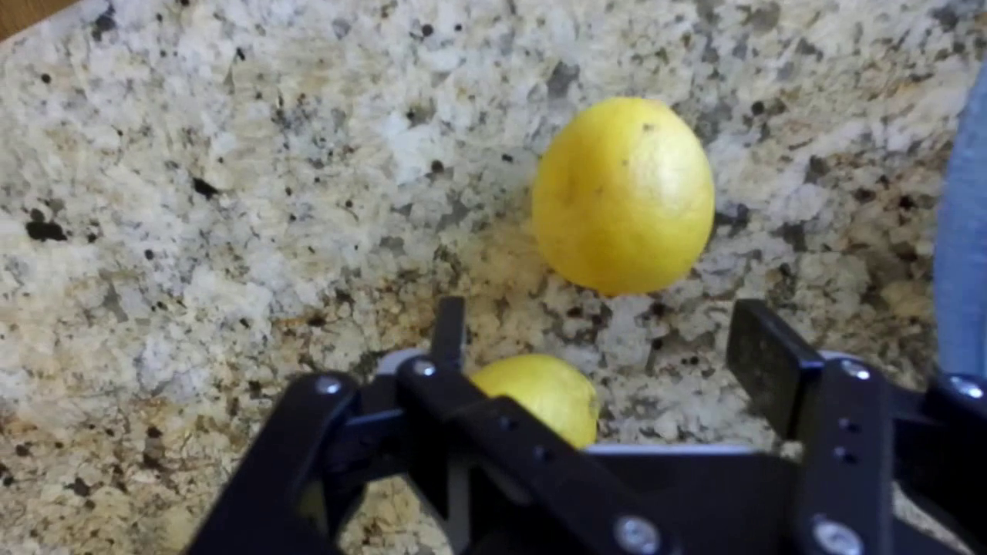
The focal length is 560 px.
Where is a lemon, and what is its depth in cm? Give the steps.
Pixel: (621, 210)
Endpoints: (623, 98), (623, 293)
Apparent span = 293 - 98 = 195 px
True span ≈ 5.9 cm
Distance = focal length * true span / apparent span = 560 * 5.9 / 195 = 16.9 cm
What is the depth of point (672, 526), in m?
0.072
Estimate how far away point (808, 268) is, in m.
0.218
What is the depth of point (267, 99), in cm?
21.6
